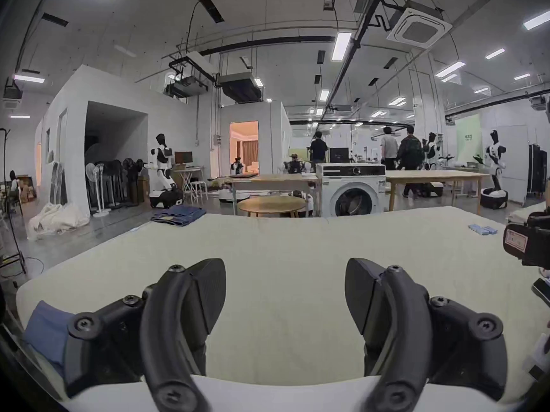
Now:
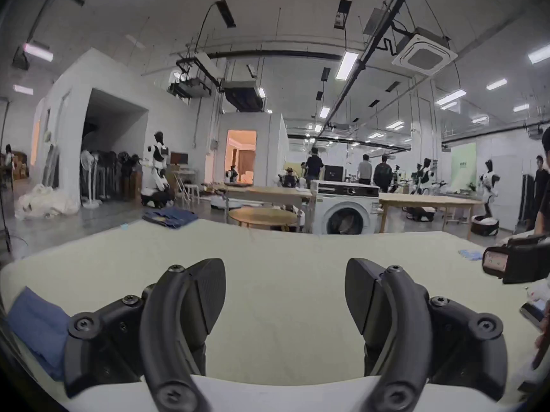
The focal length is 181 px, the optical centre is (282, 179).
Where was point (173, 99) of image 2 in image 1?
[171, 100]
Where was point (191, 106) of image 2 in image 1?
[190, 105]
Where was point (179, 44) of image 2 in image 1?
[170, 46]
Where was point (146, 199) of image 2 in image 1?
[155, 201]
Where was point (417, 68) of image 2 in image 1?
[413, 42]
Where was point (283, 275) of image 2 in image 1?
[291, 262]
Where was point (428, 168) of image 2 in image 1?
[433, 143]
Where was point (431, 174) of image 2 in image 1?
[437, 148]
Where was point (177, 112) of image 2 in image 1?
[176, 113]
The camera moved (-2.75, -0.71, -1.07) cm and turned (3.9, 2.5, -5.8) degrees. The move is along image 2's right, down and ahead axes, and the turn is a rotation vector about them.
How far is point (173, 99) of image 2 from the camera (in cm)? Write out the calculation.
In image 1: (171, 100)
Lens distortion: too large to triangulate
Depth by eye ≈ 474.4 cm
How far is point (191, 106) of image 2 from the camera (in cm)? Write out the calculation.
In image 1: (190, 105)
Lens distortion: too large to triangulate
Depth by eye ≈ 572.5 cm
